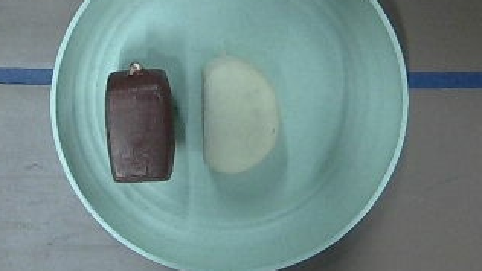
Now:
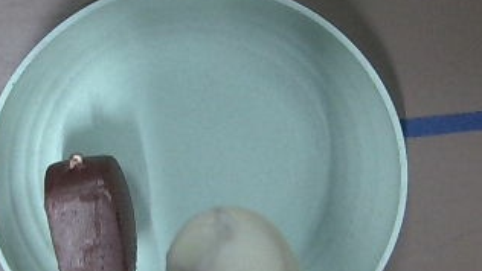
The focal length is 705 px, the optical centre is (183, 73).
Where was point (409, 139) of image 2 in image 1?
[411, 88]
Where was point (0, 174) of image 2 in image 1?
[67, 80]
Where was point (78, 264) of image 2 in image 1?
[128, 155]
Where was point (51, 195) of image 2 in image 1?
[111, 94]
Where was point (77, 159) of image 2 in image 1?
[136, 67]
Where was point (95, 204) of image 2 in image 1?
[148, 105]
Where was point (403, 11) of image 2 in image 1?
out of view
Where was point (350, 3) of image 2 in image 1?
out of view
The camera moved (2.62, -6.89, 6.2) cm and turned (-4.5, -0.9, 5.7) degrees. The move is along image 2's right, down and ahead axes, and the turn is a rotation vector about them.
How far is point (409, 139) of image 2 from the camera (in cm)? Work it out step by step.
Match in image 1: (411, 88)
Lens distortion: small
Without the rotation = (411, 88) rotated by (4.5, 0.9, -5.7) degrees = (422, 9)
Parallax in y = 9 − 139 = -130 px
Pixels from centre = 9 − 73 = -64 px
Depth = (focal length × move down − pixels from centre × move ahead) ÷ parallax = (705 × (-6.89) − (-64) × 6.2) ÷ (-130) = (-4857.45 − (-396.8)) ÷ (-130) = -4460.65 ÷ (-130) = 34.3 cm
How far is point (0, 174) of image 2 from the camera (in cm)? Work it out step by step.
Match in image 1: (67, 80)
Lens distortion: small
Without the rotation = (67, 80) rotated by (4.5, 0.9, -5.7) degrees = (77, 36)
Parallax in y = 36 − 174 = -138 px
Pixels from centre = 36 − 73 = -37 px
Depth = (focal length × move down − pixels from centre × move ahead) ÷ parallax = (705 × (-6.89) − (-37) × 6.2) ÷ (-138) = (-4857.45 − (-229.4)) ÷ (-138) = -4628.05 ÷ (-138) = 33.5 cm
